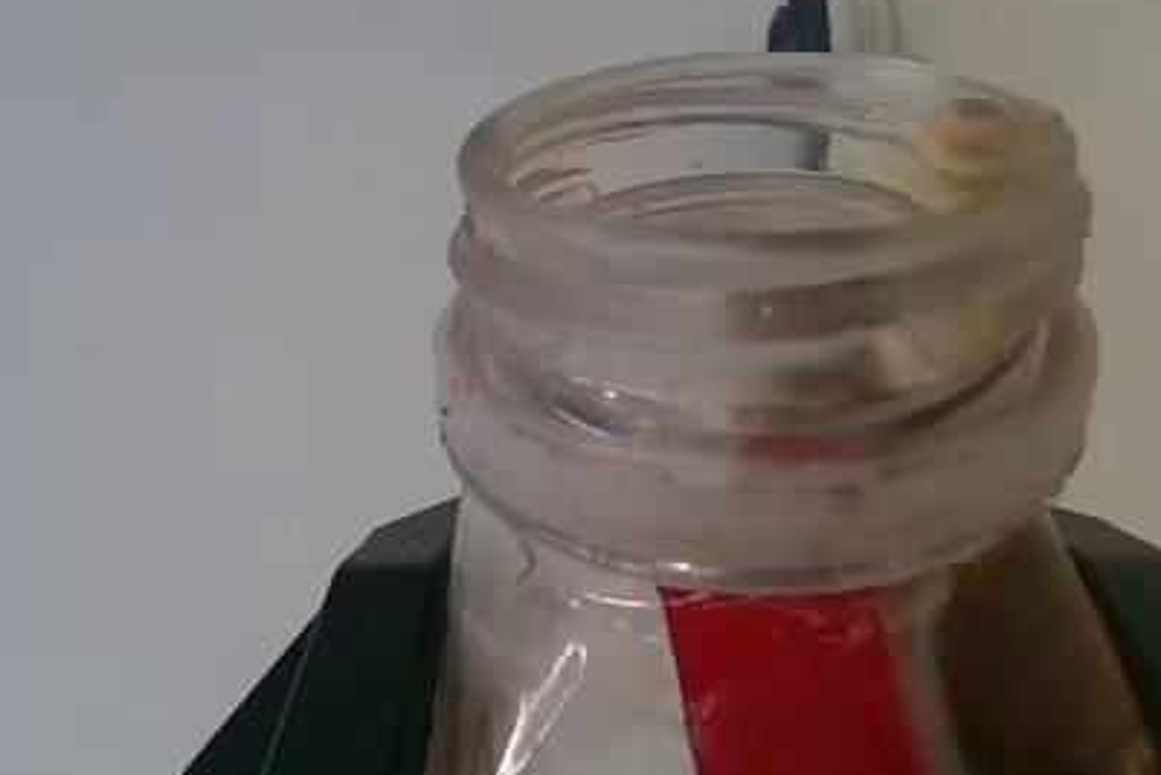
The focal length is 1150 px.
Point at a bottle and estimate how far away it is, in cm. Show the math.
Pixel: (843, 561)
Opposite edges: (451, 587), (1081, 587)
Apparent size = 1081 - 451 = 630 px
True size ≈ 3.7 cm
Depth = focal length * true size / apparent size = 1150 * 3.7 / 630 = 6.8 cm
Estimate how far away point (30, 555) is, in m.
0.545
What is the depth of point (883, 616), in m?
0.062
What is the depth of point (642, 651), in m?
0.063
